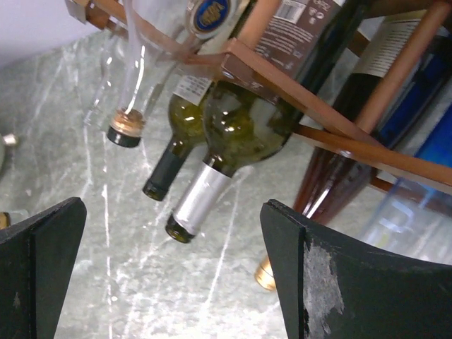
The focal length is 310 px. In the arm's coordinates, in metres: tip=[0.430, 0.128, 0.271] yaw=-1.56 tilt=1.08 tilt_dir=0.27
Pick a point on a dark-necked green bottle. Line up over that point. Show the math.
Dark-necked green bottle: pixel (167, 173)
Going straight down, the gripper lands at: (270, 211)
Gap right in the image ≈ -0.097 m
Gap up in the image ≈ 0.042 m
Image right, in the arm's axes = (cos(yaw), sin(yaw)) = (cos(-1.56), sin(-1.56)) = (0.011, -1.000)
Image up, in the arm's axes = (-sin(yaw), cos(yaw)) = (1.000, 0.011)
Move = gap right × image right + gap up × image up = -0.097 × (0.011, -1.000) + 0.042 × (1.000, 0.011) = (0.041, 0.097) m
New position = tip + move = (0.430, 0.128) + (0.041, 0.097) = (0.471, 0.225) m
Distance to move = √(0.041² + 0.097²) = 0.105 m
Already lined up (within 0.02 m)? 0.105 ≥ 0.02, so no
